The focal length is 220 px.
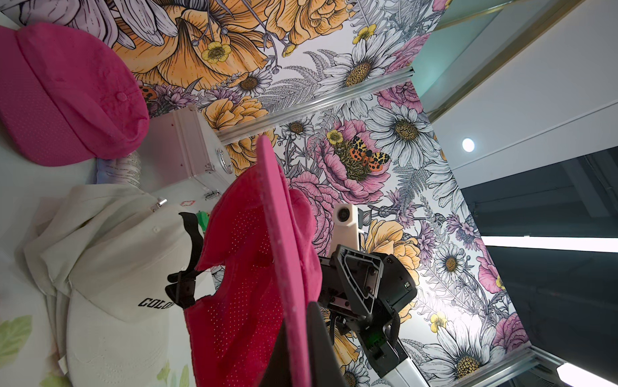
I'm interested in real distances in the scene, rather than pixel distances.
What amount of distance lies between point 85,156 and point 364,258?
0.44 metres

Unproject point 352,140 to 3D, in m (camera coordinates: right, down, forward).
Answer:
(0.171, -0.196, 0.881)

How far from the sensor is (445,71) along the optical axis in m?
1.44

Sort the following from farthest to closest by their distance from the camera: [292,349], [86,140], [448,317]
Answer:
[448,317], [86,140], [292,349]

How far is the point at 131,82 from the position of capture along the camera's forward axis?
404 millimetres

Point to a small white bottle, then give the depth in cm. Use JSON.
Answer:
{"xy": [119, 171], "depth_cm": 38.8}

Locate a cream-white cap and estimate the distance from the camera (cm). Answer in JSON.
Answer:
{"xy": [112, 272], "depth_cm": 26.3}

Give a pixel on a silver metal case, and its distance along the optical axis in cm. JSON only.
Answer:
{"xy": [179, 146], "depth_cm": 47.1}

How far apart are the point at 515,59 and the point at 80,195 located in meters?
2.19

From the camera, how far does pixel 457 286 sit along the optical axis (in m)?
0.82

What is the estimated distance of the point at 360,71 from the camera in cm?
81.0

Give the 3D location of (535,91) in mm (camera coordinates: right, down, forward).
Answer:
(1448, -613, 1444)

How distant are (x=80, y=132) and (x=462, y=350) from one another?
3.741ft

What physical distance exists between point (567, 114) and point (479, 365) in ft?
4.92

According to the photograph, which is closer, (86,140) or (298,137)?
(86,140)

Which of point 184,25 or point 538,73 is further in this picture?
point 538,73

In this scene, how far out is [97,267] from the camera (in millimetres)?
256

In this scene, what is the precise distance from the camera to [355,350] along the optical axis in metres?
0.75

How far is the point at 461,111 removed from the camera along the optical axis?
77.71 inches

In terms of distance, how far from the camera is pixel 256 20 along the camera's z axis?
0.47 metres
